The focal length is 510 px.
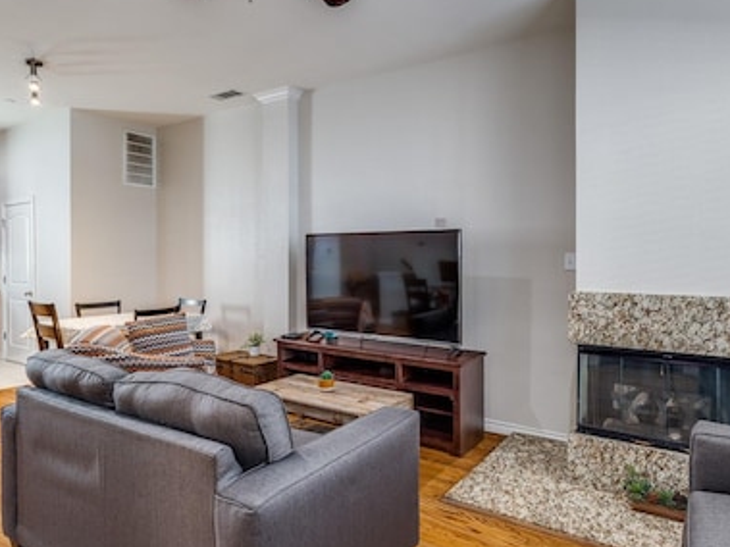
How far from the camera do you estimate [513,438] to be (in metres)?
3.55

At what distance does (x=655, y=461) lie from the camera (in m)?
2.57

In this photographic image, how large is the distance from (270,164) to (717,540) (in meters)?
4.28

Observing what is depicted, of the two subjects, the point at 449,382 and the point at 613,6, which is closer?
the point at 613,6

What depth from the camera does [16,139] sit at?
6219mm

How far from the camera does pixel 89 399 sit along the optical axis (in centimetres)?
193

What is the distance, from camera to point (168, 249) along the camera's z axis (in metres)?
6.13

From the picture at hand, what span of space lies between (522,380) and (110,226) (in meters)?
4.63

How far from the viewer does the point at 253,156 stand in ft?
17.2

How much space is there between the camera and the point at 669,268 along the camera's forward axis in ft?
8.32

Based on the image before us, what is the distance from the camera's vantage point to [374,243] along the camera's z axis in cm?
386

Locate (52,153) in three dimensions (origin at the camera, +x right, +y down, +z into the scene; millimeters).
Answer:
(-3313, -1297, 5666)

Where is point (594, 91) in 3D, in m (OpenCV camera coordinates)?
(1.27, -1.01, 2.72)

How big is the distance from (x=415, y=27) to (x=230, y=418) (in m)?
2.88

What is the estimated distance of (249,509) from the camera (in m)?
1.34

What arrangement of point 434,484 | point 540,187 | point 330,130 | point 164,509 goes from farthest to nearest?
point 330,130
point 540,187
point 434,484
point 164,509

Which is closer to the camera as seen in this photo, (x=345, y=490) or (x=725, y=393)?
(x=345, y=490)

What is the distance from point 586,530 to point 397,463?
3.68 ft

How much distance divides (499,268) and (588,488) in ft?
5.08

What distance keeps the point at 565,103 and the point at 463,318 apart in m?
1.68

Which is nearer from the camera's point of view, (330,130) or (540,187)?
(540,187)

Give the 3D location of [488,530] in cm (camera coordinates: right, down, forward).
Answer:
(59, 121, 241)

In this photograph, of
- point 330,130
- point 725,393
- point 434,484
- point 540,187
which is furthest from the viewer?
point 330,130
